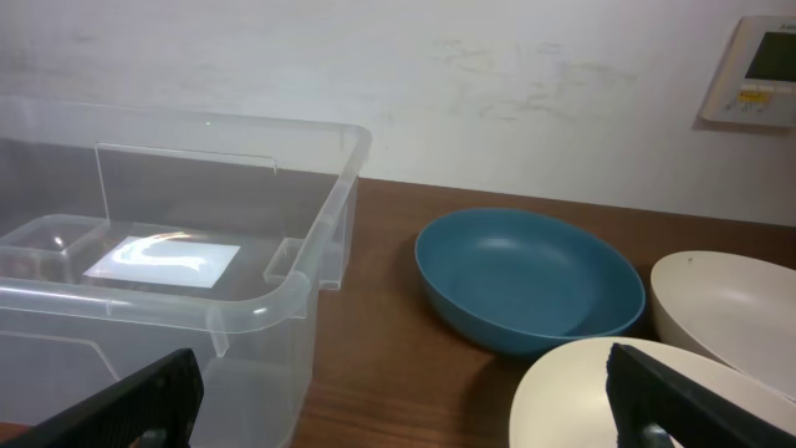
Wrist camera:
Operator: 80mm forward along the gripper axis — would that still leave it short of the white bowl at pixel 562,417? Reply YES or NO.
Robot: YES
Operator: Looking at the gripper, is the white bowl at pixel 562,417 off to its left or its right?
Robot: Right
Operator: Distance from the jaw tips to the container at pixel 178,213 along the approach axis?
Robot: 13.4in
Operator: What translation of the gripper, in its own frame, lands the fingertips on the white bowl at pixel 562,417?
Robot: Right by 4.3in, down by 6.0in and forward by 4.5in
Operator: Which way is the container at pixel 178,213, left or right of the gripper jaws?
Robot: Left
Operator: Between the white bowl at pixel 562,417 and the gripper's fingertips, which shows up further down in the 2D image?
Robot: The white bowl at pixel 562,417
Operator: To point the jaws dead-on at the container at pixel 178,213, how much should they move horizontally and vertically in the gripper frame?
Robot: Left by 9.6in and down by 4.2in
